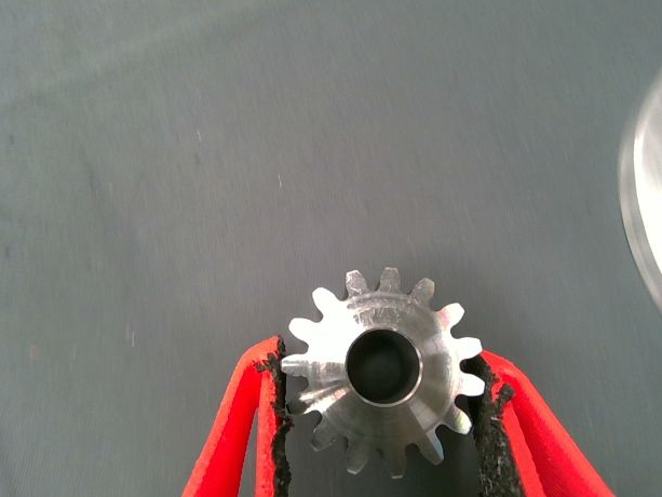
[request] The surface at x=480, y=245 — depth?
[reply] 11.7 cm
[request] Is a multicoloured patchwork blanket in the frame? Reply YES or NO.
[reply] NO
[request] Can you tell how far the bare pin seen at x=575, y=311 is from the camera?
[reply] Bare pin not found
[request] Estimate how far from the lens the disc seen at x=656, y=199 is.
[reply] 11.4 cm
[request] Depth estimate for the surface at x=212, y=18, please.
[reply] 13.9 cm
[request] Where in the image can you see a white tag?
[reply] Not in frame
